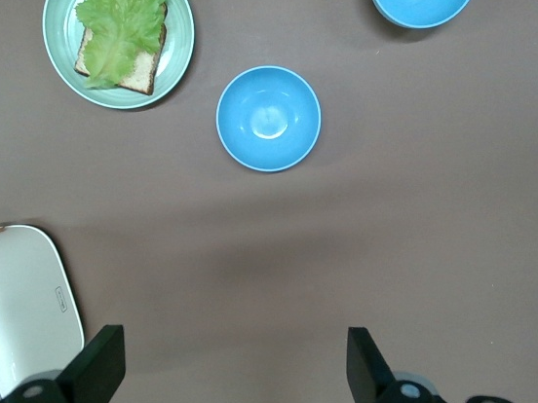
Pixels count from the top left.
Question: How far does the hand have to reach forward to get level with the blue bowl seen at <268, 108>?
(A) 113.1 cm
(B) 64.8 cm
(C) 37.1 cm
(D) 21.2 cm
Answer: C

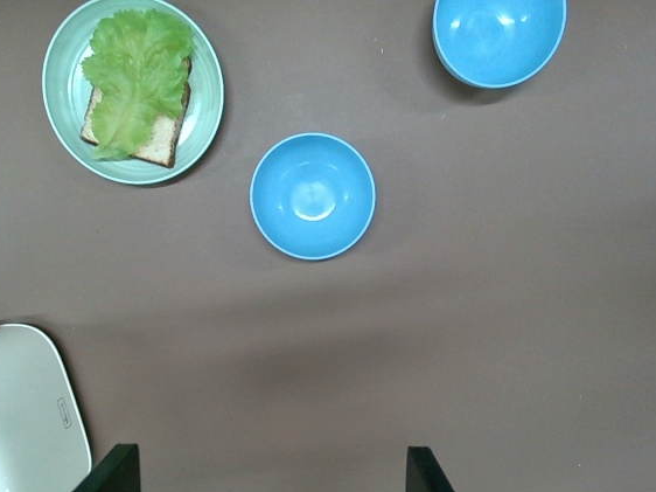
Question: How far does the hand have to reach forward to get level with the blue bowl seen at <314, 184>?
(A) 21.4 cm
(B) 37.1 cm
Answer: B

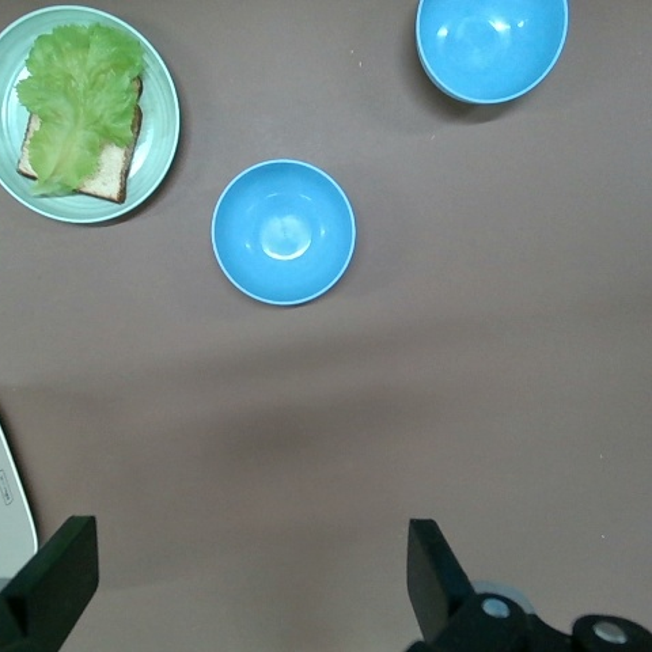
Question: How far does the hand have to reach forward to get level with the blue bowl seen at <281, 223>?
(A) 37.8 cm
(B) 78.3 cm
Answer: A

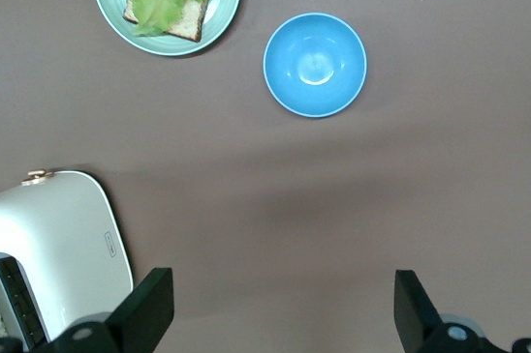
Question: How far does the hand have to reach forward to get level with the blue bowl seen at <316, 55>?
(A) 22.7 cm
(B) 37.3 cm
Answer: B

